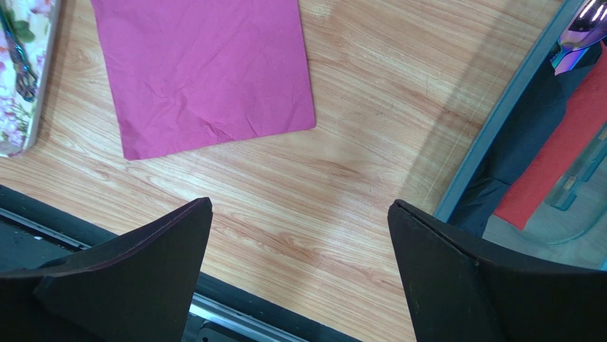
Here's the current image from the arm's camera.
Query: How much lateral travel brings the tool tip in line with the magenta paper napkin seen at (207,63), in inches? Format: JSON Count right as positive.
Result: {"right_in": -4}
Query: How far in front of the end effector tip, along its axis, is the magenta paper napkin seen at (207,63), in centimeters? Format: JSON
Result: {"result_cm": 19}
